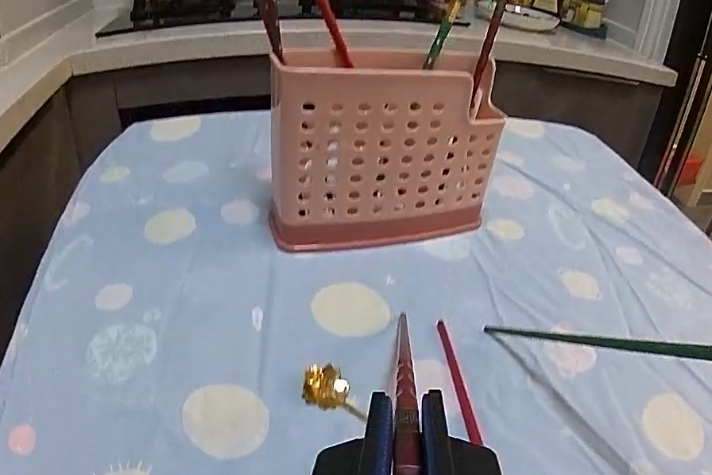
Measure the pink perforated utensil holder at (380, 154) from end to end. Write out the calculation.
Actual size ≈ 15.8 cm
Edges: (387, 244), (388, 50)
Size in the image = √((388 - 387)² + (244 - 50)²) = 194 px
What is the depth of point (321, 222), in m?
0.368
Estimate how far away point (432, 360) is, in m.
0.308
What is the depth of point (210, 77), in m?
0.753
